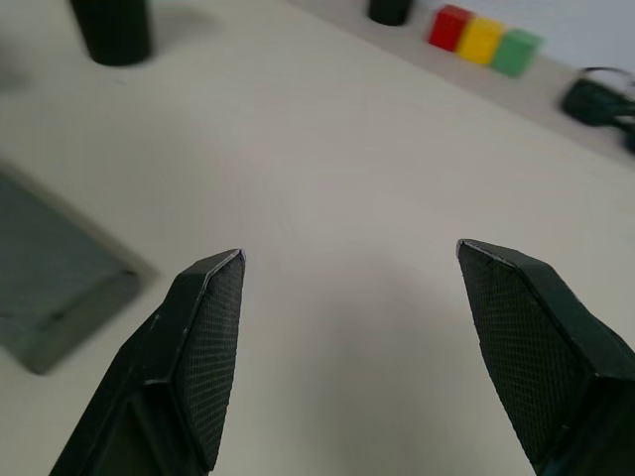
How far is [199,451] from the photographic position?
0.07 meters

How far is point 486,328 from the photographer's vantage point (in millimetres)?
88

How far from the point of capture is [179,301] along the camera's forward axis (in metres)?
0.07

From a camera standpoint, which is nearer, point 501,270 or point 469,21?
point 501,270

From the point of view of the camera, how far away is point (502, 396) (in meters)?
0.08

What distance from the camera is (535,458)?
6.9 cm

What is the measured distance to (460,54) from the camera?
493mm

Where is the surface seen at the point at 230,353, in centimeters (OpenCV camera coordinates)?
(-1.8, 2.6, 8.6)

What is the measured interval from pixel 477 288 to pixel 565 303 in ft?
0.09

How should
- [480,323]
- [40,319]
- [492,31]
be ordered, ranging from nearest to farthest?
[480,323]
[40,319]
[492,31]

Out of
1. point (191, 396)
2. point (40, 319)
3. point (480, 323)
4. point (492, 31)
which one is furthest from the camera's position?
point (492, 31)

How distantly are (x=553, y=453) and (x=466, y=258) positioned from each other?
4.7 cm

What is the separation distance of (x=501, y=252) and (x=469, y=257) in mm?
12

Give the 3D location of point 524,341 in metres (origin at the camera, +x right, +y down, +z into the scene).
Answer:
(0.039, 0.019, 0.071)

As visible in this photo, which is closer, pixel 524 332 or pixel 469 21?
pixel 524 332

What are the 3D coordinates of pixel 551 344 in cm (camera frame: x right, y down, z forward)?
(3.9, 1.8, 6.4)

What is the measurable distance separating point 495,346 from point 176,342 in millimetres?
64

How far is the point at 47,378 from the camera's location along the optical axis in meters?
0.18

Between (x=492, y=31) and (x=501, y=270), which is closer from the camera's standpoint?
(x=501, y=270)

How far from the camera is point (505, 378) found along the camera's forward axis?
7.8 cm

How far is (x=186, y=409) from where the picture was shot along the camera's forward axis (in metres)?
0.06

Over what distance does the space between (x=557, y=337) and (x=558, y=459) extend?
0.02 m
